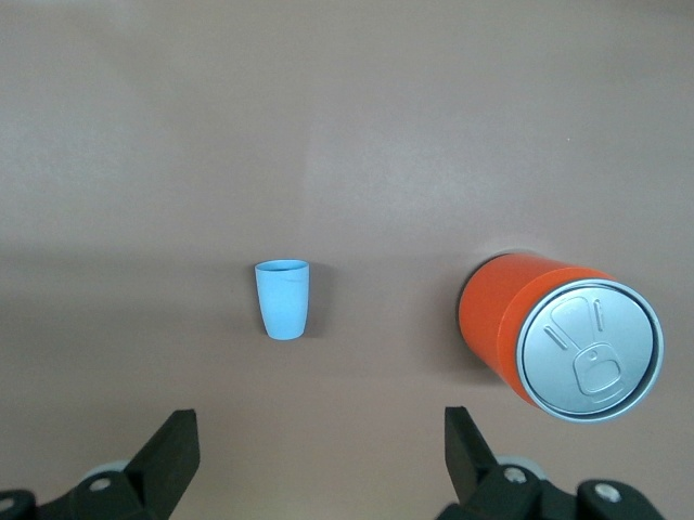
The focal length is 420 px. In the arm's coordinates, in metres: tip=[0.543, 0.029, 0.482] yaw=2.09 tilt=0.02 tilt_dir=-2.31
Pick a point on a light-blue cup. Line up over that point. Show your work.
Light-blue cup: at (280, 278)
Where the gripper would land: (341, 268)
Error right in the picture ≈ -0.084 m
Error up in the picture ≈ -0.006 m
Picture right, in the arm's axes = (cos(yaw), sin(yaw)) = (cos(2.09), sin(2.09)) = (-0.496, 0.868)
Picture up, in the arm's axes = (-sin(yaw), cos(yaw)) = (-0.868, -0.496)
Move = error right × picture right + error up × picture up = -0.084 × (-0.496, 0.868) + (-0.006) × (-0.868, -0.496) = (0.047, -0.070) m
Goal = tip + move = (0.543, 0.029) + (0.047, -0.070) = (0.590, -0.041) m
Length of the move = √(0.047² + (-0.070)²) = 0.084 m
Lined up to begin with (within 0.02 m)? 0.084 ≥ 0.02, so no
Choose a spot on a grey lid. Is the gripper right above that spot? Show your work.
Grey lid: at (589, 354)
Where the gripper would land: (341, 268)
Error right in the picture ≈ 0.277 m
Error up in the picture ≈ -0.076 m
Picture right, in the arm's axes = (cos(yaw), sin(yaw)) = (cos(2.09), sin(2.09)) = (-0.496, 0.868)
Picture up, in the arm's axes = (-sin(yaw), cos(yaw)) = (-0.868, -0.496)
Move = error right × picture right + error up × picture up = 0.277 × (-0.496, 0.868) + (-0.076) × (-0.868, -0.496) = (-0.071, 0.278) m
Goal = tip + move = (0.543, 0.029) + (-0.071, 0.278) = (0.472, 0.307) m
Length of the move = √((-0.071)² + 0.278²) = 0.287 m
Lined up (within 0.02 m)? 0.287 ≥ 0.02, so no
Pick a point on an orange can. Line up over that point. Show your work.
Orange can: at (572, 338)
Where the gripper would land: (341, 268)
Error right in the picture ≈ 0.256 m
Error up in the picture ≈ -0.058 m
Picture right, in the arm's axes = (cos(yaw), sin(yaw)) = (cos(2.09), sin(2.09)) = (-0.496, 0.868)
Picture up, in the arm's axes = (-sin(yaw), cos(yaw)) = (-0.868, -0.496)
Move = error right × picture right + error up × picture up = 0.256 × (-0.496, 0.868) + (-0.058) × (-0.868, -0.496) = (-0.077, 0.251) m
Goal = tip + move = (0.543, 0.029) + (-0.077, 0.251) = (0.466, 0.280) m
Length of the move = √((-0.077)² + 0.251²) = 0.263 m
Lined up to begin with (within 0.02 m)? 0.263 ≥ 0.02, so no
